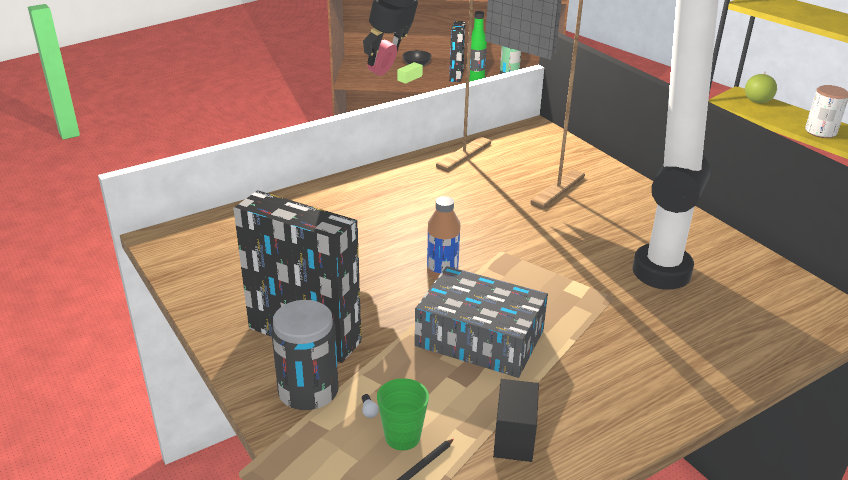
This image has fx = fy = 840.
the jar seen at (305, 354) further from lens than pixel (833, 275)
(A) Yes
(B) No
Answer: (B)
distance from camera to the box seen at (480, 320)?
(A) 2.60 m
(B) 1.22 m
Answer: (B)
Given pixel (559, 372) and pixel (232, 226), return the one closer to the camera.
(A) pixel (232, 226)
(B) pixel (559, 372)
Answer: (B)
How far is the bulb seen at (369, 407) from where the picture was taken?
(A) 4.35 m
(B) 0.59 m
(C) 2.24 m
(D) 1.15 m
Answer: (D)
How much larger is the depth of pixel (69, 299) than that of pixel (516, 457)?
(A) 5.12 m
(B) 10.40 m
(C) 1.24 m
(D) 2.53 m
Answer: (C)
